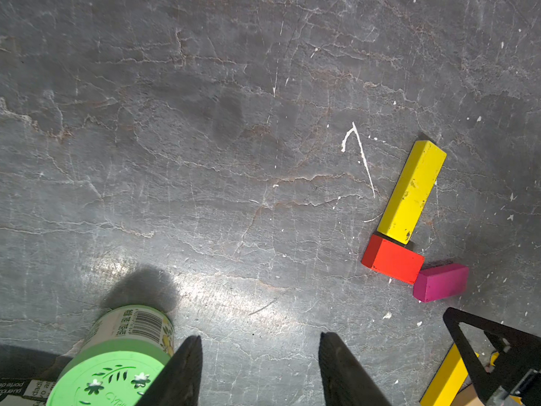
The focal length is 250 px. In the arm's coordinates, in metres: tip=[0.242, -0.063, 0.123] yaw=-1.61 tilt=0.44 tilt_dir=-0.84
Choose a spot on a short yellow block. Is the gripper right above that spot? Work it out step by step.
Short yellow block: pixel (452, 373)
Spot straight below the gripper: (217, 257)
Error right in the picture ~ 0.275 m
Error up in the picture ~ -0.164 m
Picture right, in the arm's axes = (cos(yaw), sin(yaw)) = (cos(-1.61), sin(-1.61)) = (-0.039, -0.999)
Picture up, in the arm's axes = (-sin(yaw), cos(yaw)) = (0.999, -0.039)
Move = error right * picture right + error up * picture up = 0.275 * (-0.039, -0.999) + (-0.164) * (0.999, -0.039) = (-0.175, -0.268) m
New position = tip + move = (0.242, -0.063) + (-0.175, -0.268) = (0.067, -0.331) m
Distance to move = sqrt((-0.175)**2 + (-0.268)**2) = 0.320 m
Lined up (within 0.02 m)? 0.320 >= 0.02, so no
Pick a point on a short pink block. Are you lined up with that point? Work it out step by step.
Short pink block: pixel (440, 283)
Spot straight below the gripper: (217, 257)
Error right in the picture ~ 0.228 m
Error up in the picture ~ -0.046 m
Picture right, in the arm's axes = (cos(yaw), sin(yaw)) = (cos(-1.61), sin(-1.61)) = (-0.039, -0.999)
Picture up, in the arm's axes = (-sin(yaw), cos(yaw)) = (0.999, -0.039)
Move = error right * picture right + error up * picture up = 0.228 * (-0.039, -0.999) + (-0.046) * (0.999, -0.039) = (-0.055, -0.226) m
New position = tip + move = (0.242, -0.063) + (-0.055, -0.226) = (0.187, -0.289) m
Distance to move = sqrt((-0.055)**2 + (-0.226)**2) = 0.233 m
Lined up (within 0.02 m)? 0.233 >= 0.02, so no
